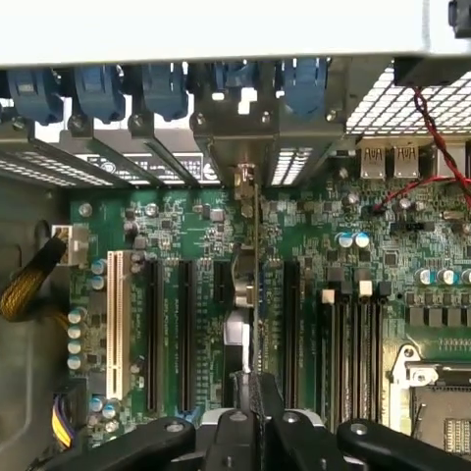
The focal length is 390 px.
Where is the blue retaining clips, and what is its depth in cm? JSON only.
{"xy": [167, 93], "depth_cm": 11.1}
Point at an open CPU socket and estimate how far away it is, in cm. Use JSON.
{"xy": [457, 402], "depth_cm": 21.8}
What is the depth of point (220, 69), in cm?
11.4
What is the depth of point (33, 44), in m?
0.08
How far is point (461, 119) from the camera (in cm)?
16.5
